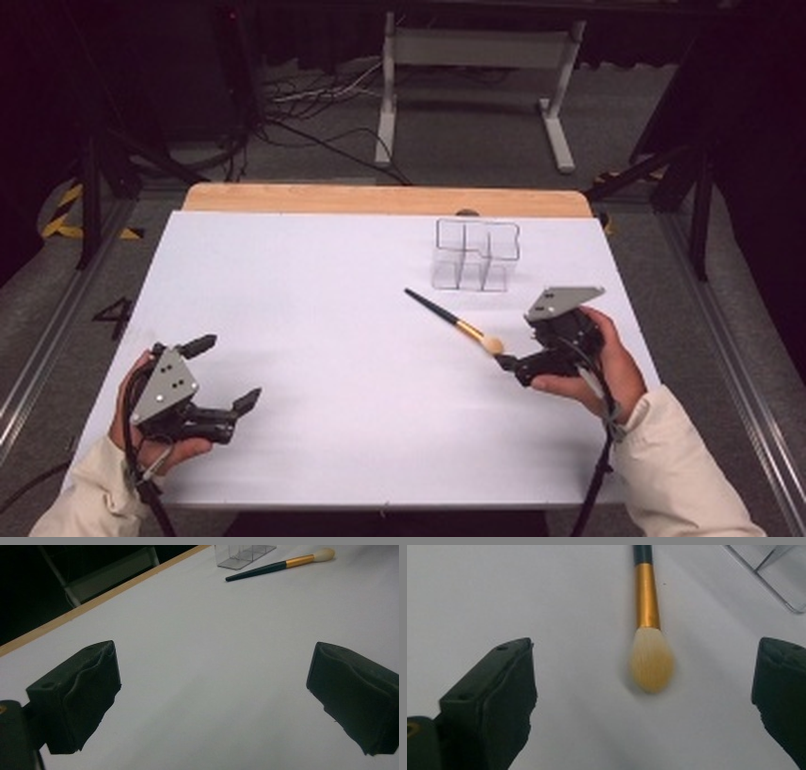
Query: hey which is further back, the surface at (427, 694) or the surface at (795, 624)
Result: Between the surface at (427, 694) and the surface at (795, 624), the more distant from the lens is the surface at (795, 624).
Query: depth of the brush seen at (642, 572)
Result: By my estimate, the brush seen at (642, 572) is 19.6 cm from the camera.
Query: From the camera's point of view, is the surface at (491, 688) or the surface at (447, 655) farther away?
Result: Of the surface at (447, 655) and the surface at (491, 688), the one with the larger depth is the surface at (447, 655).
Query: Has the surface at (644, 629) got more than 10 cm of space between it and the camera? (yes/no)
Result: Yes
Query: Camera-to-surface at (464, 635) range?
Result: From where the picture was taken, the surface at (464, 635) is about 18.3 cm away.
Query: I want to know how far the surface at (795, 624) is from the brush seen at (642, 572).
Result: Straight-line distance, the surface at (795, 624) to the brush seen at (642, 572): 11.0 cm.
